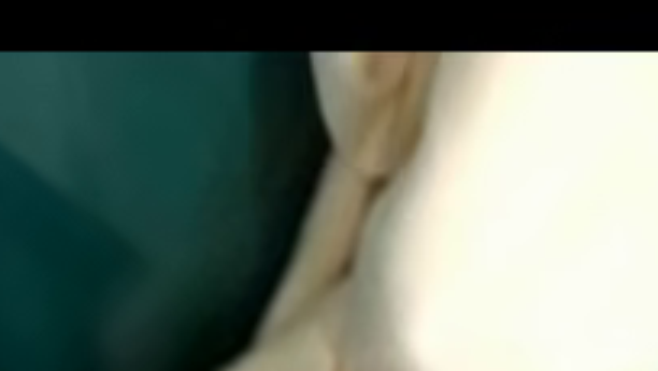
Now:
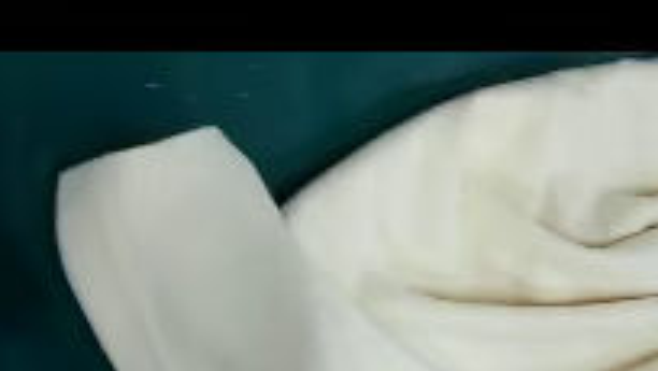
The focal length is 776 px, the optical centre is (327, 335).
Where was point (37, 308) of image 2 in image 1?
out of view
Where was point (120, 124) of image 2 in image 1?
out of view
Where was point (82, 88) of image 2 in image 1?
out of view
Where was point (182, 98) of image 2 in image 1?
out of view
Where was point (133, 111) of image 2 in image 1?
out of view
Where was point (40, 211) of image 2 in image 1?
out of view
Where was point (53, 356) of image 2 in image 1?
out of view
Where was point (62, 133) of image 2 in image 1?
out of view
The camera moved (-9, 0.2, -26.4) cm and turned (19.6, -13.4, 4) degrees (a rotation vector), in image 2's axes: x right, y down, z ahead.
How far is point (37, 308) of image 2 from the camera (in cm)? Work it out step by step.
Match in image 1: out of view, so can't triangulate
Depth ≈ 25.5 cm
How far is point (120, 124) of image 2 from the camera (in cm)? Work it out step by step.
Match in image 1: out of view, so can't triangulate
Depth ≈ 25.7 cm
